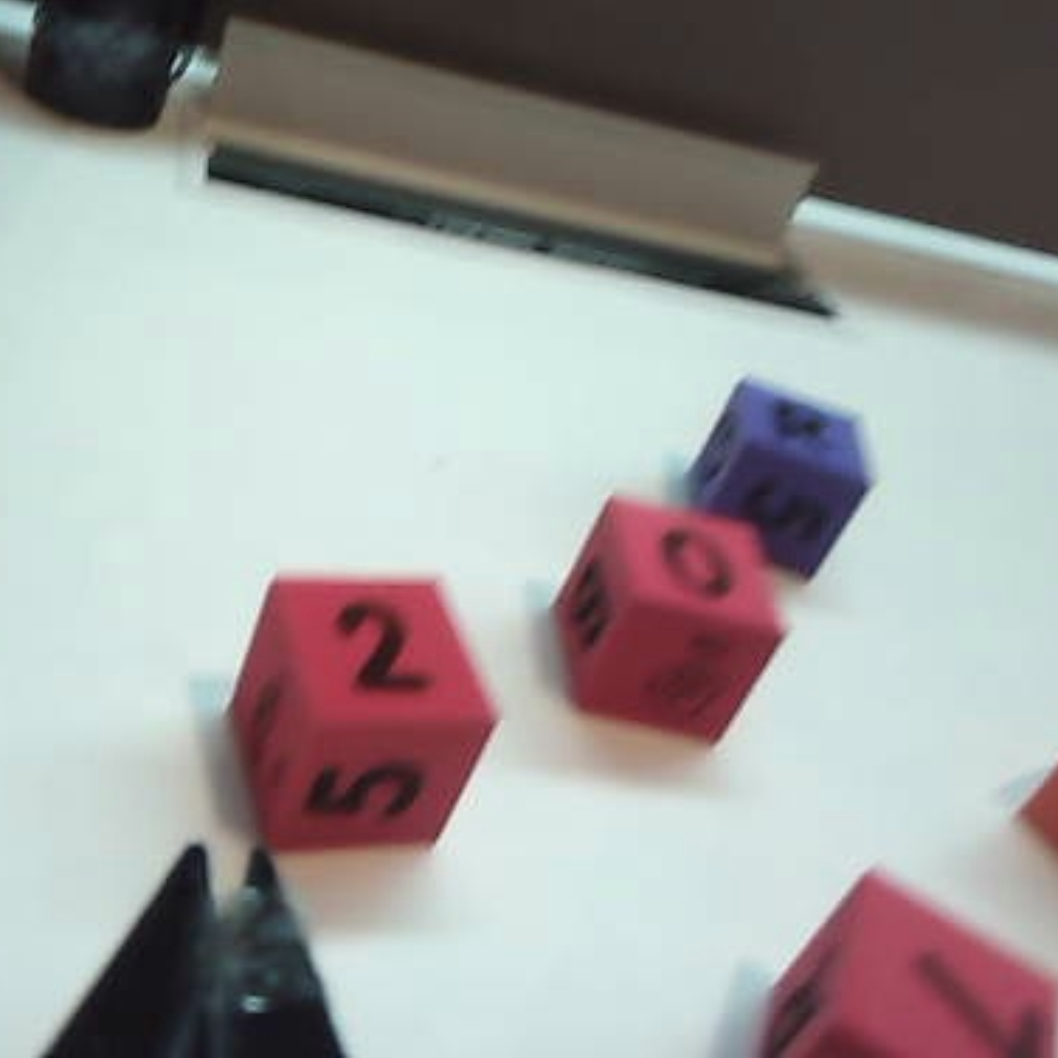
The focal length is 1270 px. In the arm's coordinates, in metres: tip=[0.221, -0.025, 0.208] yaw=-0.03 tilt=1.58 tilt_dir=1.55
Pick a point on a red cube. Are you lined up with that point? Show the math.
Red cube: pixel (361, 710)
Where the gripper would land if lowered straight down: below the picture
Gap right in the picture: about 0.044 m
Gap up in the picture: about 0.171 m
Picture right, in the arm's axes = (cos(yaw), sin(yaw)) = (cos(-0.03), sin(-0.03)) = (1.000, -0.030)
Picture up, in the arm's axes = (-sin(yaw), cos(yaw)) = (0.030, 1.000)
Move = gap right * picture right + gap up * picture up = 0.044 * (1.000, -0.030) + 0.171 * (0.030, 1.000) = (0.049, 0.170) m
New position = tip + move = (0.221, -0.025) + (0.049, 0.170) = (0.270, 0.145) m
Length of the move = sqrt(0.049^2 + 0.170^2) = 0.177 m
Lined up (within 0.02 m)? 0.177 >= 0.02, so no
